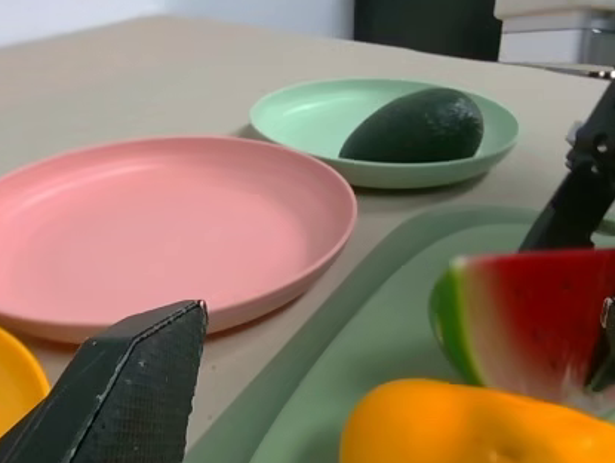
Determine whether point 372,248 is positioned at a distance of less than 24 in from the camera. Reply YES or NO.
YES.

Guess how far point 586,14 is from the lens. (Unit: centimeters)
Its depth is about 14.4 cm.

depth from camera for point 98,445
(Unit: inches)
It's roughly 2.5 in from the lens.

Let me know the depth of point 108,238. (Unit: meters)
Somewhere near 0.315 m.

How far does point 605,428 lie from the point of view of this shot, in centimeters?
Point 605,428 sits about 12.5 cm away.

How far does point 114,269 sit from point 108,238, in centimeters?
It's about 3.1 cm.

